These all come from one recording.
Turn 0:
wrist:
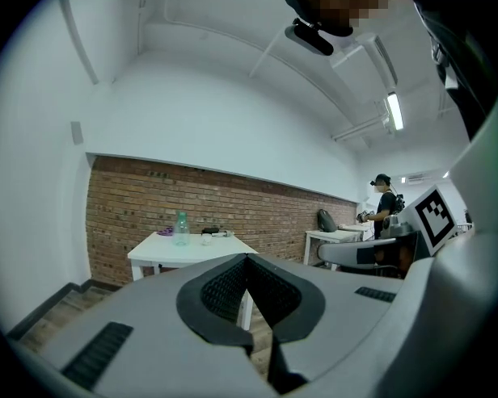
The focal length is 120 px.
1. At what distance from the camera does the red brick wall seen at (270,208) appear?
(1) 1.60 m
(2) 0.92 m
1
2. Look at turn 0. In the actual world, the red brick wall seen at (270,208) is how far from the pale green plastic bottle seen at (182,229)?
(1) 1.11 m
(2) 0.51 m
1
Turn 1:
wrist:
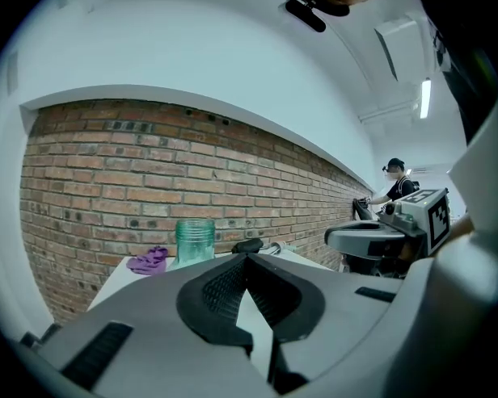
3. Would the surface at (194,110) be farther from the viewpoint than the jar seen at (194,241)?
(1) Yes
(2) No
1
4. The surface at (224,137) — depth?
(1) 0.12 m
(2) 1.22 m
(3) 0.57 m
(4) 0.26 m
3
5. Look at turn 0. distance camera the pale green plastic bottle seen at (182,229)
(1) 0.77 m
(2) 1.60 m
1
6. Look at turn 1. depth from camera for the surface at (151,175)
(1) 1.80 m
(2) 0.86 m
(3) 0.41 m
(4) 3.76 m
3
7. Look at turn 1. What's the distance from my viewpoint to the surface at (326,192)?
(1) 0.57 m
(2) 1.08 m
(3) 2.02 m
2
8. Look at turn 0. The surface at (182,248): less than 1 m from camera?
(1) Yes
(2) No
1
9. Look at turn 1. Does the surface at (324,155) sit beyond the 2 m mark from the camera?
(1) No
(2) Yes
1
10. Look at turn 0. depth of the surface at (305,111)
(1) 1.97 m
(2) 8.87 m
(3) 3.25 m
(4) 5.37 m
1
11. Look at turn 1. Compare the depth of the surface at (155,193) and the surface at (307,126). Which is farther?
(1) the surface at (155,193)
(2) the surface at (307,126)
2
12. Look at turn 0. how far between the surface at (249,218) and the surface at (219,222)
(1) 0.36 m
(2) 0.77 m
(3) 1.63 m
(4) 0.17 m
1
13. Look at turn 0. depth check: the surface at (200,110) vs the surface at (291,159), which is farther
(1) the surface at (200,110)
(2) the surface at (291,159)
2
